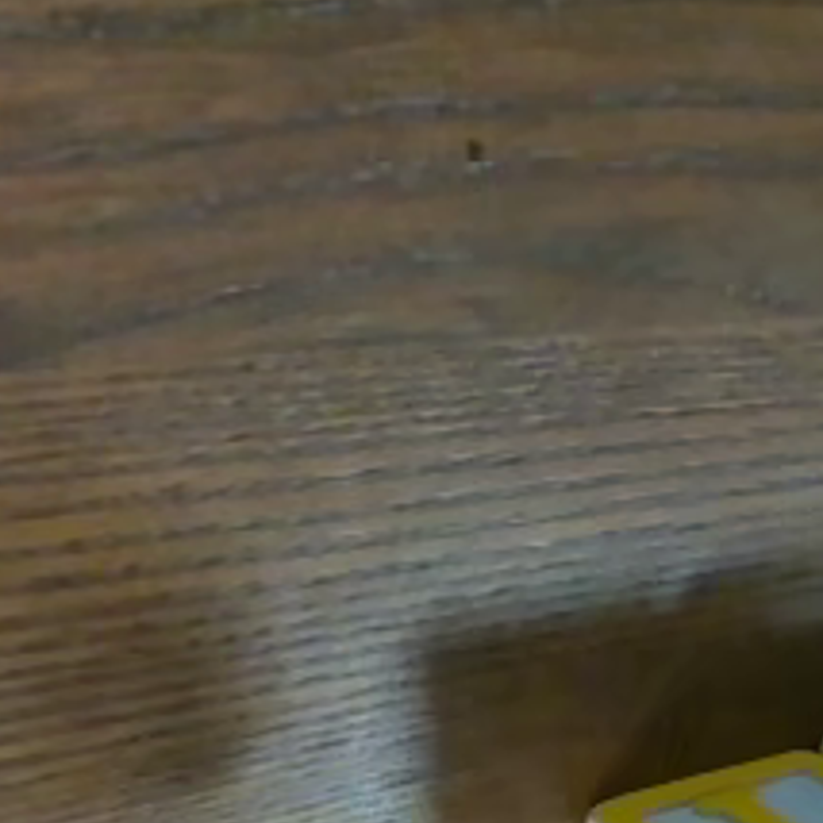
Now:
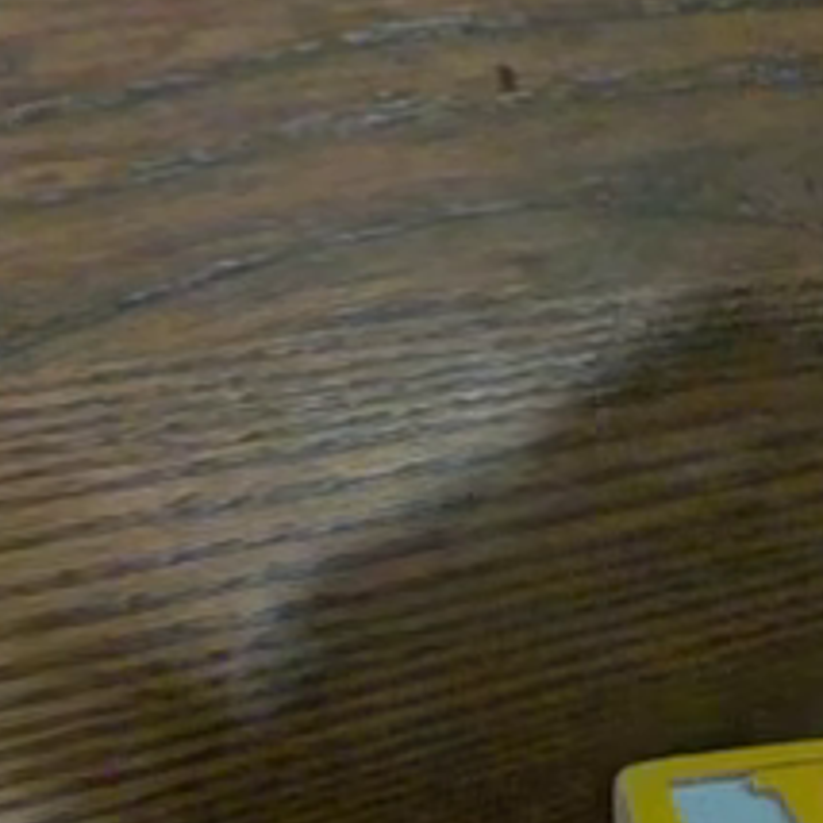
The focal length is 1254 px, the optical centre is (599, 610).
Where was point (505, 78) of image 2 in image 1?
[473, 151]
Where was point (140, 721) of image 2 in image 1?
[125, 673]
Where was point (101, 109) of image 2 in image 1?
[135, 156]
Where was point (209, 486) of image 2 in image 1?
[199, 476]
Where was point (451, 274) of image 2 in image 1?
[417, 311]
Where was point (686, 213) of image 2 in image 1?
[619, 272]
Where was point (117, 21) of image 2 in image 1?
[153, 85]
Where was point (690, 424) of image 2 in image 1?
[612, 451]
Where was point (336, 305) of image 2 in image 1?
[318, 331]
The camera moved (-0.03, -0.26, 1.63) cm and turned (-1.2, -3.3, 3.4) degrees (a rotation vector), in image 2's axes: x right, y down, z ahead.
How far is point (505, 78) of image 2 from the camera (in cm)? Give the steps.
Match in image 1: (473, 151)
Lens distortion: small
With the camera's turn undone = (473, 151) rotated by (1.2, 3.3, -3.4) degrees = (517, 129)
Parallax in y = 129 - 78 = 51 px
Pixels from centre = 129 - 610 = -481 px
Depth = (focal length * move down - pixels from centre * move ahead) / parallax = (1254 * (-0.26) - (-481) * 1.63) / 51 = (-326.04 - (-784.03)) / 51 = 457.99 / 51 = 9.0 cm
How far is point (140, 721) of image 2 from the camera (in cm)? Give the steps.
Match in image 1: (125, 673)
Lens distortion: small
With the camera's turn undone = (125, 673) rotated by (1.2, 3.3, -3.4) degrees = (210, 671)
Parallax in x = 210 - 140 = 70 px
Pixels from centre = 210 - 599 = -389 px
Depth = (focal length * move right - pixels from centre * move ahead) / parallax = (1254 * (-0.03) - (-389) * 1.63) / 70 = (-37.62 - (-634.07)) / 70 = 596.45 / 70 = 8.5 cm
